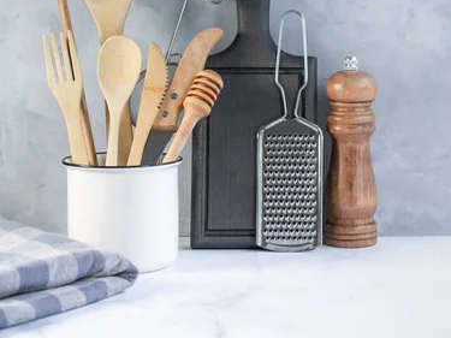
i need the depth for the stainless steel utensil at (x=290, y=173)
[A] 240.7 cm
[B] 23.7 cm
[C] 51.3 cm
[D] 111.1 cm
[D]
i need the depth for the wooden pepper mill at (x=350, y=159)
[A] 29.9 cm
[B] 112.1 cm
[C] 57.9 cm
[B]
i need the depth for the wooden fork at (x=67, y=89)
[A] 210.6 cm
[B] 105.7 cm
[B]
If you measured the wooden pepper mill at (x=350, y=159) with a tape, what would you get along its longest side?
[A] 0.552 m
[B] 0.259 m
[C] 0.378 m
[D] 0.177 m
[D]
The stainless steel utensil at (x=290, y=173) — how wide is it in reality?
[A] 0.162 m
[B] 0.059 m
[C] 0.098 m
[B]
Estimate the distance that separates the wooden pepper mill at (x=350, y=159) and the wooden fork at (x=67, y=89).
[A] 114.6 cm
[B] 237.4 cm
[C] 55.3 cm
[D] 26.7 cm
[D]
